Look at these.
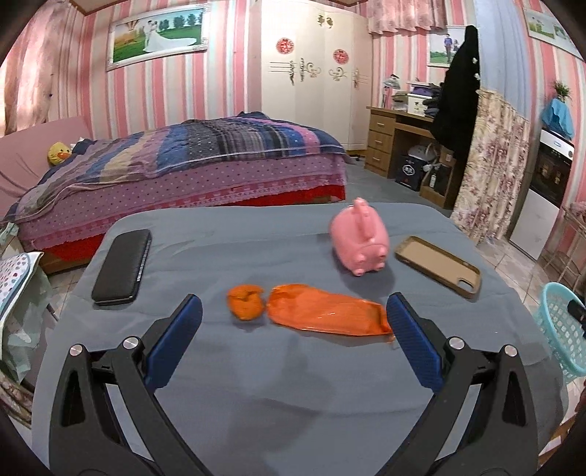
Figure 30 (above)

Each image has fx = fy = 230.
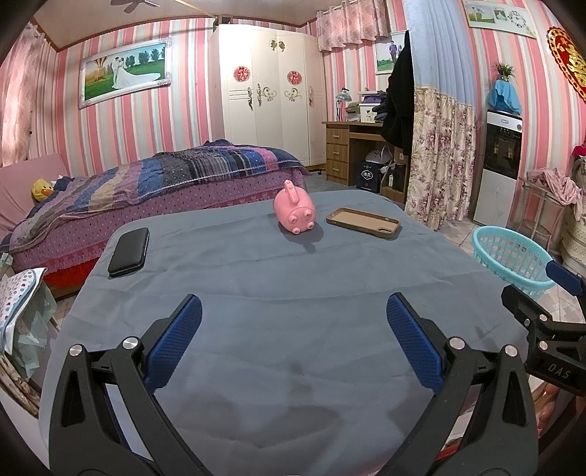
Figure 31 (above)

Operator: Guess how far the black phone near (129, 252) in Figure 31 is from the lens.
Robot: 36.2 centimeters.
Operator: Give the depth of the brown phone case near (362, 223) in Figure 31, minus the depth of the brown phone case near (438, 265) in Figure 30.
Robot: 16.1 centimeters.
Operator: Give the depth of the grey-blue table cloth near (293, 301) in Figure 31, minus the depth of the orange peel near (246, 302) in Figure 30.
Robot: 4.7 centimeters.
